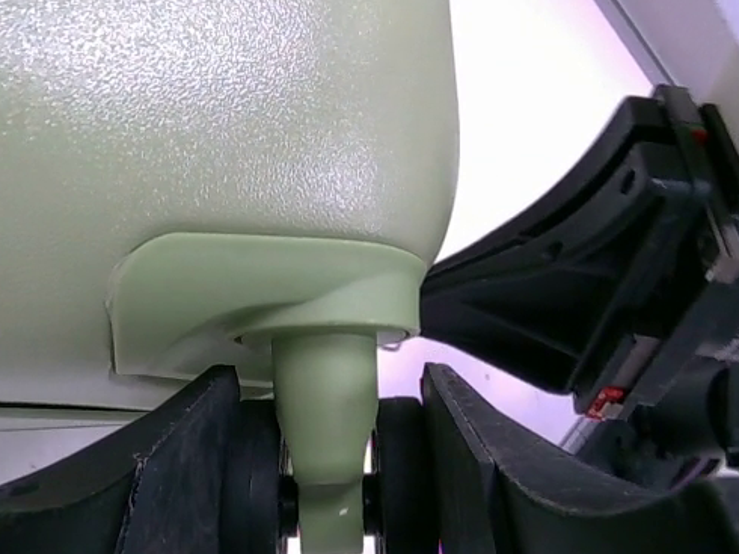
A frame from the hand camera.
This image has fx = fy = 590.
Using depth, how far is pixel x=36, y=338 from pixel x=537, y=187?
39.3 cm.
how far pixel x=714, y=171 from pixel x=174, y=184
16.0 cm.
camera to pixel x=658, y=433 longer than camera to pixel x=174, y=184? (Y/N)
Y.
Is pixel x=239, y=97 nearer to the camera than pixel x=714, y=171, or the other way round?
Pixel x=239, y=97.
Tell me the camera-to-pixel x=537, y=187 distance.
44.9 cm.
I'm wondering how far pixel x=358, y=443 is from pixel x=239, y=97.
7.4 cm.
